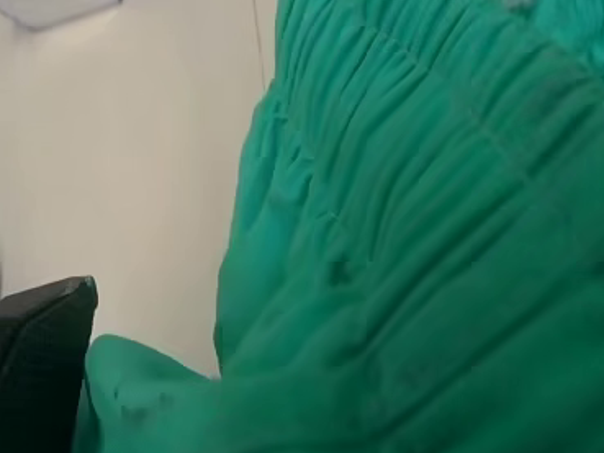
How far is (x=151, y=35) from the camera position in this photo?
38.4 centimetres

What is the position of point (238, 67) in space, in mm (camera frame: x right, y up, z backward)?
(-34, 84, -339)

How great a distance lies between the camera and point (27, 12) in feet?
1.398

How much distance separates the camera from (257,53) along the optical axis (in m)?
0.334

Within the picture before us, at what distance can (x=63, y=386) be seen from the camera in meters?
0.079

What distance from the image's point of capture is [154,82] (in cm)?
37.2

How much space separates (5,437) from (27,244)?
1.194 ft

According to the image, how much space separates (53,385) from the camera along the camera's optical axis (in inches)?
3.02

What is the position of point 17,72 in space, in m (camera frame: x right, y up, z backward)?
(-0.205, 0.111, -0.450)

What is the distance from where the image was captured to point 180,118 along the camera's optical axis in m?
0.352

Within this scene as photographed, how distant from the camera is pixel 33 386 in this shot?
72mm

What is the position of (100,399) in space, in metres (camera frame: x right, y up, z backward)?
(-0.029, -0.025, -0.090)

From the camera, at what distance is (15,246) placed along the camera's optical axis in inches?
15.93
